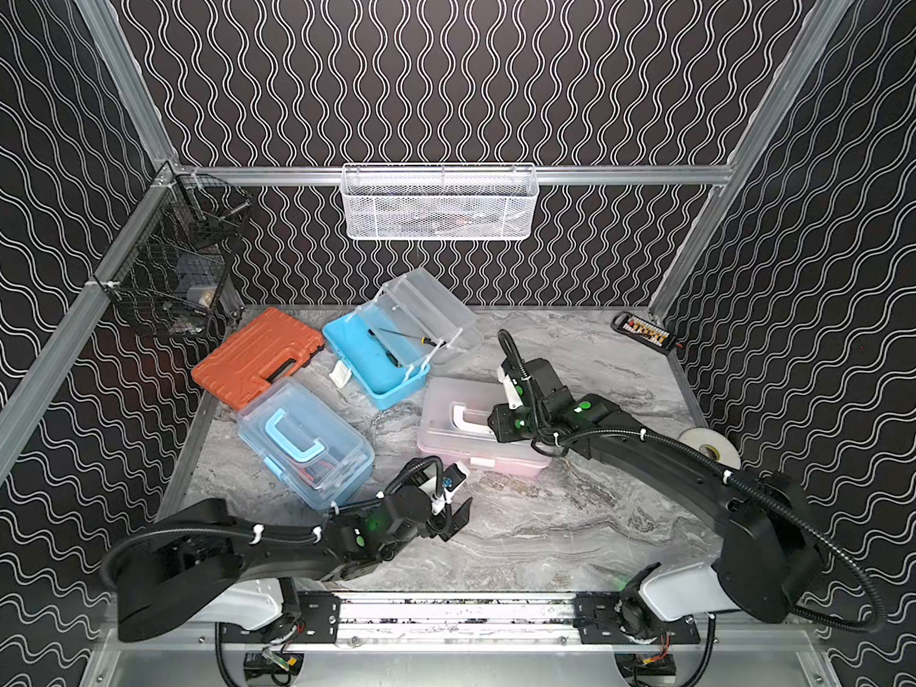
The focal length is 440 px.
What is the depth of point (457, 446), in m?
0.881
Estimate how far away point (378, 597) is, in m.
0.790
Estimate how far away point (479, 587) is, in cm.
79.4
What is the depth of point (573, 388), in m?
1.067
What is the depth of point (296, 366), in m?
1.058
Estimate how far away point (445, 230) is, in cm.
91.6
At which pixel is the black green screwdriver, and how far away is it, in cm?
(374, 335), 106.0 cm
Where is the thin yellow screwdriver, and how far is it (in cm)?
(424, 340), 104.2 cm
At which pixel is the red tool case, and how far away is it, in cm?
(281, 344), 107.8 cm
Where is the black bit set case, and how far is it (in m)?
(637, 328), 1.164 m
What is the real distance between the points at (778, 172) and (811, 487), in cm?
58.1
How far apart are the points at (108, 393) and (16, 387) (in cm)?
18.2
